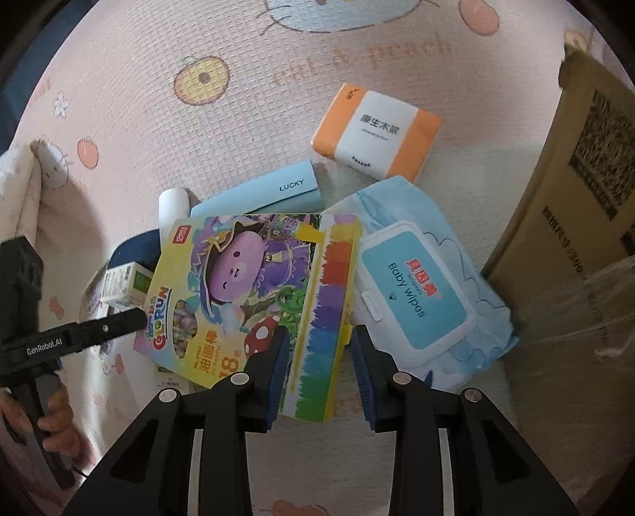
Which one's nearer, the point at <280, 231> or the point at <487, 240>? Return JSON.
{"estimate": "point at <280, 231>"}
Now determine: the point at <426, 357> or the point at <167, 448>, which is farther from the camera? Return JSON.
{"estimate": "point at <426, 357>"}
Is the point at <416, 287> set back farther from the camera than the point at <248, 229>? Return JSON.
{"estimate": false}
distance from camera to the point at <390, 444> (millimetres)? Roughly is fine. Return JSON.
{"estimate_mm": 150}
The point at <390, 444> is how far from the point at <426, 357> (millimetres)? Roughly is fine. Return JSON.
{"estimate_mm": 89}
